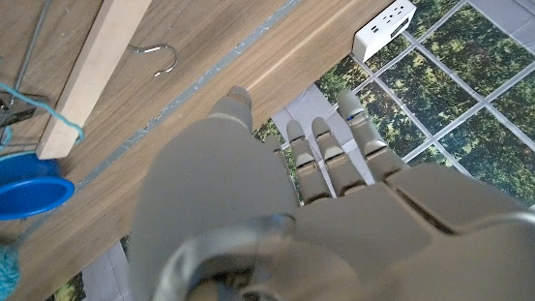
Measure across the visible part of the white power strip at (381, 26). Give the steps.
True size ≈ 6.8 cm
Opposite edges: (374, 18), (391, 39)
Size in pixels = √((391 - 374)² + (39 - 18)²) = 27 px
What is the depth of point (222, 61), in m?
0.344
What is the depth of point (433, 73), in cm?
52.6
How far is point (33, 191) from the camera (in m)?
0.290
